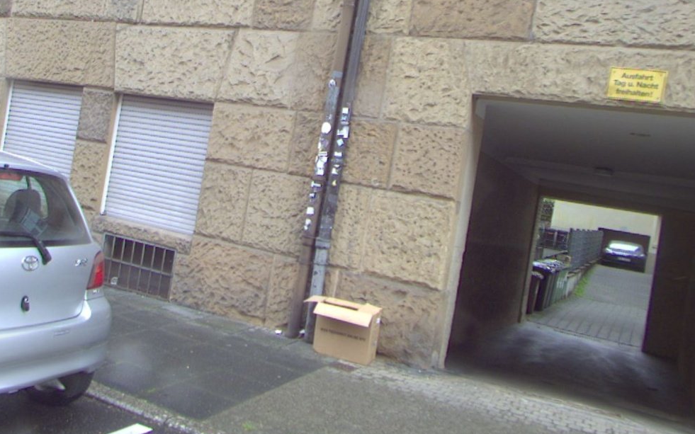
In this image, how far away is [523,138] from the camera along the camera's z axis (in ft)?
29.4

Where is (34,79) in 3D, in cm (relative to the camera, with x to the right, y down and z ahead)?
(-393, -166, 828)

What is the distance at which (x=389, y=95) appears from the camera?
658cm

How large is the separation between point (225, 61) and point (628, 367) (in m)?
8.13

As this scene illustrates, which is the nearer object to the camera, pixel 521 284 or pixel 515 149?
pixel 515 149

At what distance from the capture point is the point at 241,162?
280 inches

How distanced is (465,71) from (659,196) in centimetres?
915

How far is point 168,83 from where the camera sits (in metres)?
7.47

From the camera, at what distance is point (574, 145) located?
29.2 feet

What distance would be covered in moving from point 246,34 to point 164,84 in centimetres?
111

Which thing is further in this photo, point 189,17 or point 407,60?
point 189,17

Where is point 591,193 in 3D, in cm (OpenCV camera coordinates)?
(478, -47, 1487)

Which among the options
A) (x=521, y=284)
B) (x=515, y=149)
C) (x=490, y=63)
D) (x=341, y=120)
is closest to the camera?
(x=490, y=63)

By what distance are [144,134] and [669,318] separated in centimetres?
1085

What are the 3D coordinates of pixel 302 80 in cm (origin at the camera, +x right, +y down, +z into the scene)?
(-45, -131, 690)

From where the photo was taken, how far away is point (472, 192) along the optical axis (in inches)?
269

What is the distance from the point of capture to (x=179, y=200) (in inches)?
296

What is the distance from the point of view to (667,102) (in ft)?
19.0

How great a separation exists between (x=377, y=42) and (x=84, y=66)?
3693 millimetres

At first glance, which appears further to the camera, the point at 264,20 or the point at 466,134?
the point at 264,20

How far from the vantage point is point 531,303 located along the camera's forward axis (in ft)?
55.1

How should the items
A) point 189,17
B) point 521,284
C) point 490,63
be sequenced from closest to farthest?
1. point 490,63
2. point 189,17
3. point 521,284

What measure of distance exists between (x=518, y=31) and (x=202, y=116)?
3318mm
